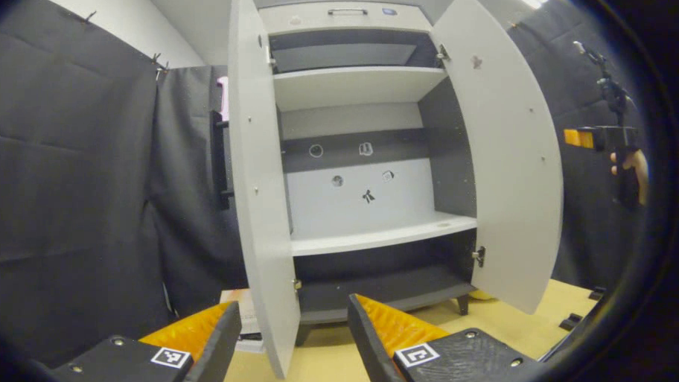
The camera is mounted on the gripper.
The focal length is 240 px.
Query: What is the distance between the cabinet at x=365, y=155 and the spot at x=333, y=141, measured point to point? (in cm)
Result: 12.1
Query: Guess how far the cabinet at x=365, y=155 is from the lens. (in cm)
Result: 80.5
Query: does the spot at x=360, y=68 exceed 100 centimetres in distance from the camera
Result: no
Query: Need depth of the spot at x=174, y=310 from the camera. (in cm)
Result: 83.2
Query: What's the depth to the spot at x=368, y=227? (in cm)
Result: 81.2
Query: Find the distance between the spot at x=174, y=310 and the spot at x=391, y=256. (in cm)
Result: 106.2
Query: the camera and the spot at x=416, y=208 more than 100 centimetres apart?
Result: no
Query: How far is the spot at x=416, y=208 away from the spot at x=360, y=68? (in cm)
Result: 56.6
